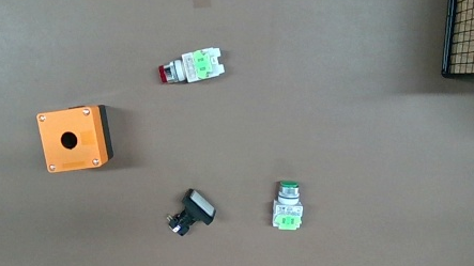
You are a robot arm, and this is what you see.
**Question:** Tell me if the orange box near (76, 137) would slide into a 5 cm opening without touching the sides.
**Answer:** no

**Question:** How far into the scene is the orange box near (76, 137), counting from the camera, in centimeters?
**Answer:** 52.4

